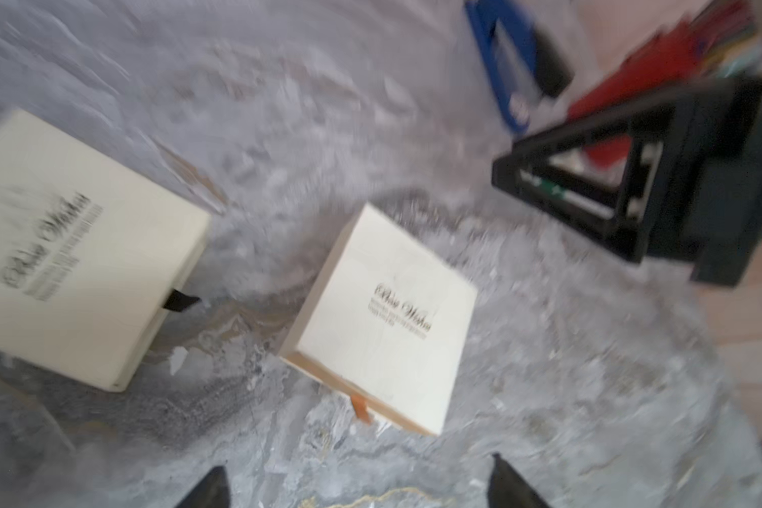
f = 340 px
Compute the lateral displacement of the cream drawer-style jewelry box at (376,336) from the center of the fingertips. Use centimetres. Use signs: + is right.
0.9
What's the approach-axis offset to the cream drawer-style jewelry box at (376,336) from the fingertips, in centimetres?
8.1
